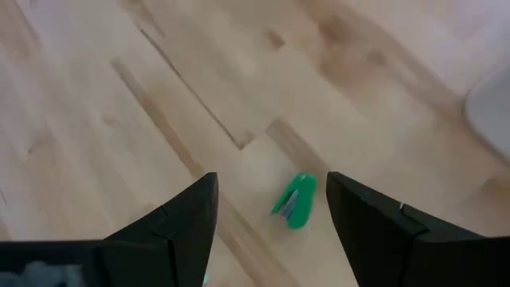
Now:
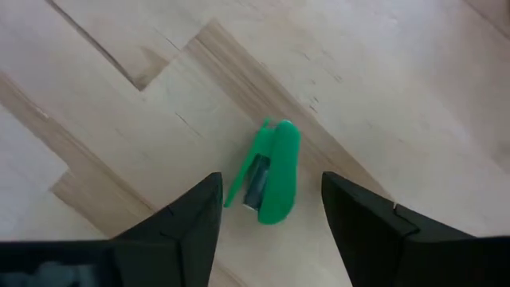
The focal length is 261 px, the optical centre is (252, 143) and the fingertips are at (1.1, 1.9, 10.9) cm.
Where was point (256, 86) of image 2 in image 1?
[302, 152]
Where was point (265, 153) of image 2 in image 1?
[299, 187]
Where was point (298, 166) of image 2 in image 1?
[314, 197]
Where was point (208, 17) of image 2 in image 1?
[278, 115]
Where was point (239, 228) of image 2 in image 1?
[278, 230]
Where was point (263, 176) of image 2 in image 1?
[296, 199]
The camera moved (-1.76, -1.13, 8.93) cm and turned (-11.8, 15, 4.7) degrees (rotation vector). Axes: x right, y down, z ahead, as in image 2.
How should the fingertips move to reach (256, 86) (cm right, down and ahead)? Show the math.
Match in image 1: (302, 152)
Lens distortion: small
Without the rotation = (302, 152) rotated by (11.8, -15, -4.7) degrees = (231, 96)
Parallax in x = 231 - 256 = -25 px
Pixels from centre = 231 - 252 = -21 px
Depth = (focal length * move right - pixels from centre * move ahead) / parallax = (261 * (-1.76) - (-21) * 8.93) / (-25) = (-459.36 - (-187.53)) / (-25) = -271.83 / (-25) = 10.9 cm
Right of the camera = (x - centre x) * depth / focal length = (256 - 252) * 10.9 / 261 = 0.2 cm
Down from the camera = (y - centre y) * depth / focal length = (86 - 143) * 10.9 / 261 = -2.4 cm
From the fingertips = (right, down, depth) - fingertips = (0.2, -2.4, 10.9) - (1.1, 1.9, 10.9) = (-0.9, -4.3, 0.0) cm
Between the fingers? no
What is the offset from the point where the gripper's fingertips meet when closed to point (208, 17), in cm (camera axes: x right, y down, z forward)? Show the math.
Match in image 1: (278, 115)
Lens distortion: small
Without the rotation = (278, 115) rotated by (11.8, -15, -4.7) degrees = (204, 58)
Parallax in y = 58 - 17 = 41 px
Pixels from centre = 58 - 143 = -85 px
Depth = (focal length * move down - pixels from centre * move ahead) / parallax = (261 * (-1.13) - (-85) * 8.93) / 41 = (-294.93 - (-759.05)) / 41 = 464.12 / 41 = 11.3 cm
Right of the camera = (x - centre x) * depth / focal length = (208 - 252) * 11.3 / 261 = -1.9 cm
Down from the camera = (y - centre y) * depth / focal length = (17 - 143) * 11.3 / 261 = -5.5 cm
From the fingertips = (right, down, depth) - fingertips = (-1.9, -5.5, 11.3) - (1.1, 1.9, 10.9) = (-3.0, -7.4, 0.4) cm
Between the fingers? no
